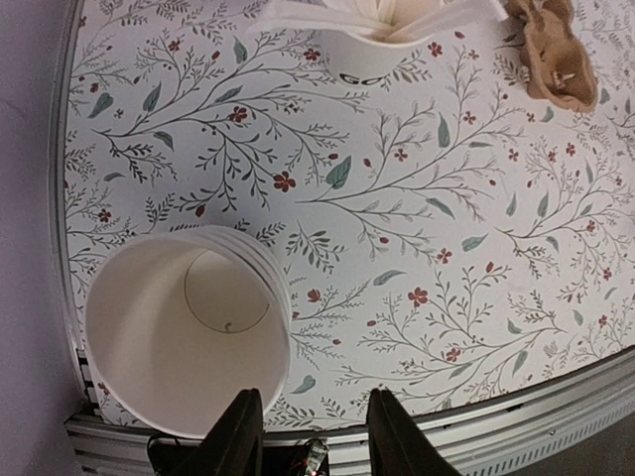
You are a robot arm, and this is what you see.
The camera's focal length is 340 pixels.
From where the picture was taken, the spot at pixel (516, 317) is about 12.3 inches away.
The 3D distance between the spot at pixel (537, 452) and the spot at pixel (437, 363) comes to 9.7 inches.
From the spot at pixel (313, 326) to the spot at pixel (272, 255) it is 3.0 inches.
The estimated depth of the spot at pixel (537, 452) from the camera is 12.8 inches.
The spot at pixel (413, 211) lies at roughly 11.9 inches from the camera.
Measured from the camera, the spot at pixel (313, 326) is 11.9 inches away.
